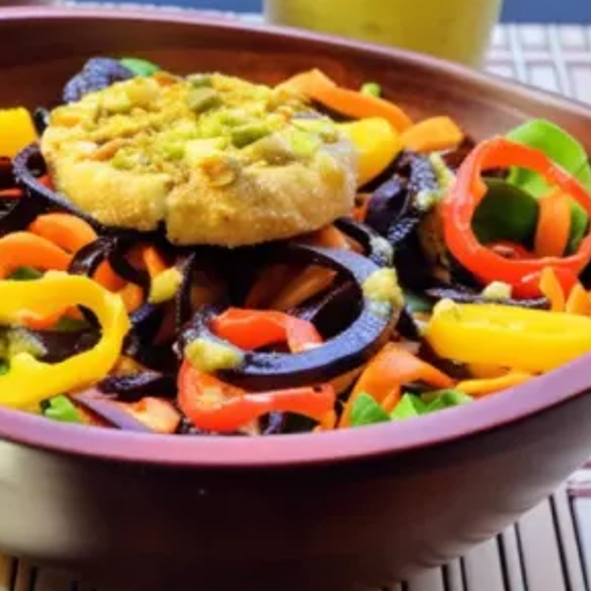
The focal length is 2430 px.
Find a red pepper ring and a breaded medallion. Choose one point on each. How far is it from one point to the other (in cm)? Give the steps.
Red pepper ring: at (498, 261), depth ≈ 52.3 cm
Breaded medallion: at (200, 159), depth ≈ 50.9 cm
Difference in the image plane ≈ 6.8 cm
Depth difference = 52.3 - 50.9 = 1.4 cm
Straight-line distance = √(difference in the image plane² + depth difference²) = √(6.8² + 1.4²) = 6.9 cm
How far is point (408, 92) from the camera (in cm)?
57.4
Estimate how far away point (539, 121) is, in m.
0.547
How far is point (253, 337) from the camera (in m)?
0.495
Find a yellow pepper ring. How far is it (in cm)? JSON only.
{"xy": [11, 310], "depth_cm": 50.2}
